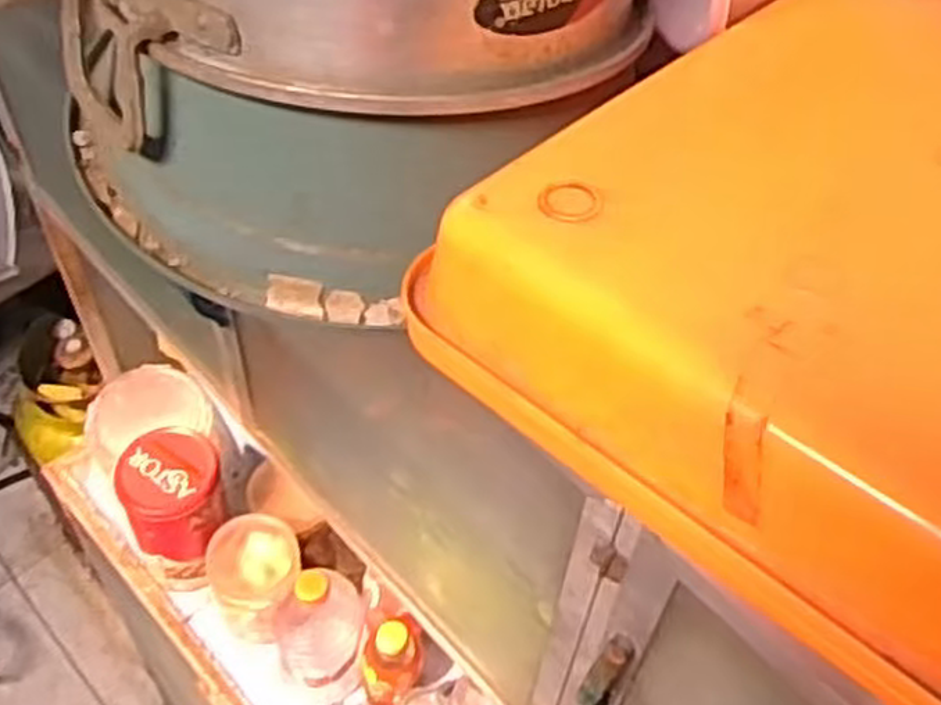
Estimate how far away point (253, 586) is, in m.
1.046
